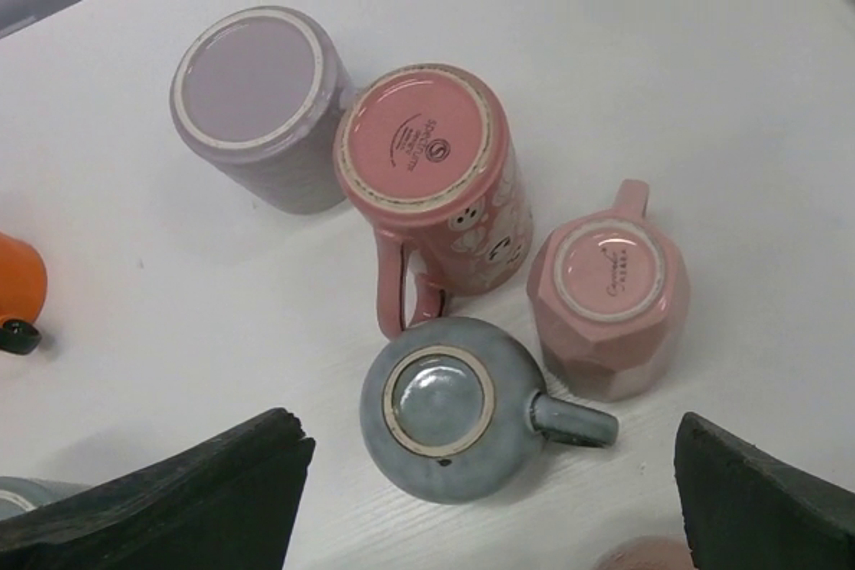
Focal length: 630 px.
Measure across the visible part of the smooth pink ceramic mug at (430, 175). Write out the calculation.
Real size ≈ 12.8 cm
Edge pixels: (400, 70), (464, 294)
Size in the image = √((464 - 400)² + (294 - 70)²) = 233 px
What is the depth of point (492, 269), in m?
0.367
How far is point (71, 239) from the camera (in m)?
0.446
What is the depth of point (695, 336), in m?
0.368
